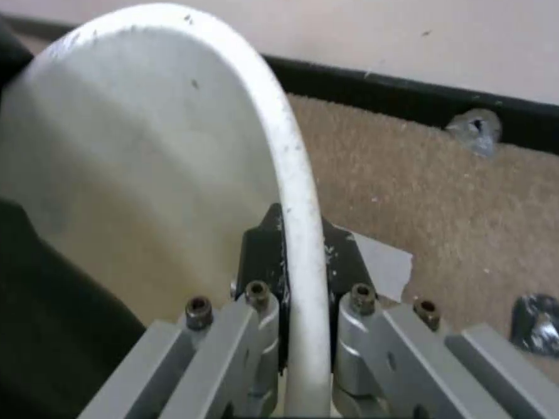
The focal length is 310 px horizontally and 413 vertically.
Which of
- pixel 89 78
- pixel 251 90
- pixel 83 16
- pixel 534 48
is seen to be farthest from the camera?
pixel 83 16

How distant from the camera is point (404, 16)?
14.46 inches

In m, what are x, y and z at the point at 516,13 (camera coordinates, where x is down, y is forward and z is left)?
(-0.149, 0.312, -0.241)

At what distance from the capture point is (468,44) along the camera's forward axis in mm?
357

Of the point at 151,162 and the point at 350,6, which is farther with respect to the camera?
the point at 350,6

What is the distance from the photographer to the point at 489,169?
1.329 feet

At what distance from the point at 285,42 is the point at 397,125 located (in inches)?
7.79

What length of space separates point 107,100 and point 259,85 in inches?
4.58

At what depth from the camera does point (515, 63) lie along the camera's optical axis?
1.144ft

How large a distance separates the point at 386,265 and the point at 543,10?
251 mm

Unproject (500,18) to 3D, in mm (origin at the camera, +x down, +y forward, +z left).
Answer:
(-150, 321, -232)

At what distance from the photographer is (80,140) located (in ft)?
0.663

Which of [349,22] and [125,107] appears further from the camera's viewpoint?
[349,22]

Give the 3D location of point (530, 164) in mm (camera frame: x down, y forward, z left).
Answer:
(-43, 394, -321)

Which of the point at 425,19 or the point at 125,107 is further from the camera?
the point at 425,19

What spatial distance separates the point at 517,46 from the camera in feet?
1.100

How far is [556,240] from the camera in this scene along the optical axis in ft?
1.182

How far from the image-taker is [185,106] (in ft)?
0.586

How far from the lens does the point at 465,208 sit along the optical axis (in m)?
0.396

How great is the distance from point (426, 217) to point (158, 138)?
345 millimetres

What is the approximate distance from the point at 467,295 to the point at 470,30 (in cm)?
22.9

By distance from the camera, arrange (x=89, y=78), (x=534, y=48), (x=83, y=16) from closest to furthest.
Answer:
1. (x=89, y=78)
2. (x=534, y=48)
3. (x=83, y=16)

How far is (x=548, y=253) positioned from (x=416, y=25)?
0.827ft
